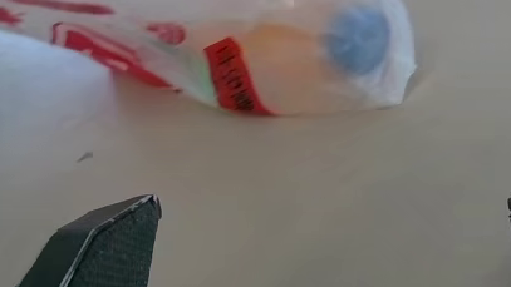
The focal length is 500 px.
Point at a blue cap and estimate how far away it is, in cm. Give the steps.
Location: (359, 39)
Opposite edges: (357, 5), (357, 77)
Apparent size = 77 - 5 = 72 px
Actual size ≈ 3.0 cm
Distance from the camera = focal length · actual size / apparent size = 500 · 3.0 / 72 = 20.8 cm
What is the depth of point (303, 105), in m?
0.23
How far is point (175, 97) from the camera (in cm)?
27.0
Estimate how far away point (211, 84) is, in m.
0.23
